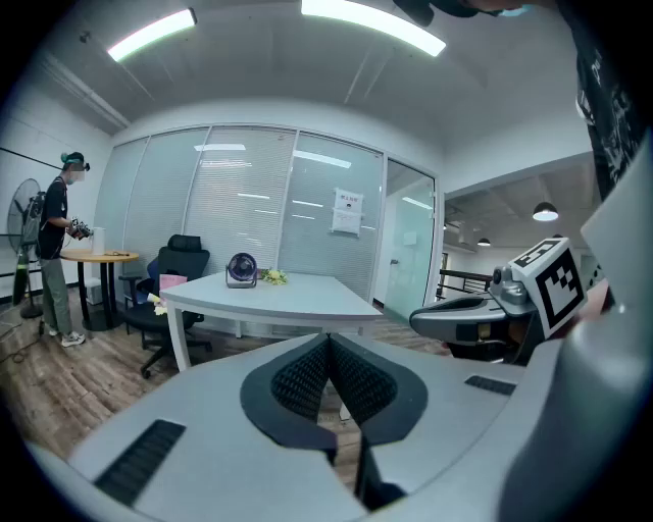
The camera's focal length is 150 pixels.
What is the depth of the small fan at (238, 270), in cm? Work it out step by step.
Actual span ≈ 17.3 cm
Endpoints: (225, 270), (257, 270)
Span in pixels = 257 − 225 = 32 px
Depth = focal length × actual span / span in pixels = 150 × 17.3 / 32 = 81.1 cm
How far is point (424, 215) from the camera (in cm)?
212.5
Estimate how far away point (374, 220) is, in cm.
177.7
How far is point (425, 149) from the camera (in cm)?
187.0
